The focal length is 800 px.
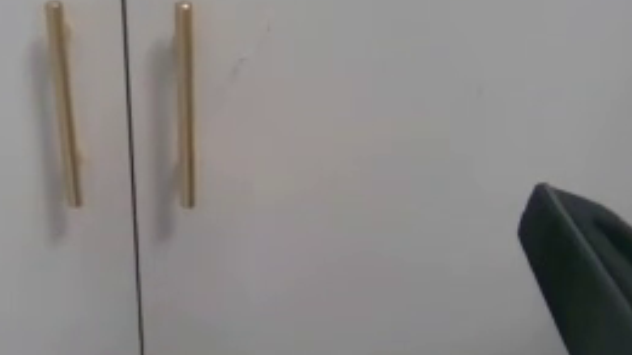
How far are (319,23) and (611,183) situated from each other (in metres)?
0.260

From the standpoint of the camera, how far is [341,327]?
2.182 feet

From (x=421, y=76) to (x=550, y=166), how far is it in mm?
127

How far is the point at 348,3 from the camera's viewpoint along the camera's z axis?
0.532 m

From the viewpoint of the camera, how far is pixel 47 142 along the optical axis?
0.542 m

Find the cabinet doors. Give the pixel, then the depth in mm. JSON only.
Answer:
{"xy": [127, 244], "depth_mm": 593}

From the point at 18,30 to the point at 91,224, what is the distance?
0.510ft

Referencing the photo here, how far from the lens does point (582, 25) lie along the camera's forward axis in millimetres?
567

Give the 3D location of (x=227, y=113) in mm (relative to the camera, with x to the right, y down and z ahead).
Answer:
(-61, -44, 554)

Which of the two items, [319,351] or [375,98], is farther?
[319,351]

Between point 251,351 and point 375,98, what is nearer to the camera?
point 375,98

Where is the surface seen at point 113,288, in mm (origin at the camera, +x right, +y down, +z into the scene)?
(-160, 88, 612)

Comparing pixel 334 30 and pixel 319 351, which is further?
pixel 319 351

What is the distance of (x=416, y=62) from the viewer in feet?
1.837

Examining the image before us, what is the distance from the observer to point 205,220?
1.947 ft

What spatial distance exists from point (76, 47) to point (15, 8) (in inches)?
1.79

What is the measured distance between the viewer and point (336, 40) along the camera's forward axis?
54.2 centimetres

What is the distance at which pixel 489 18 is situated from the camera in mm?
553
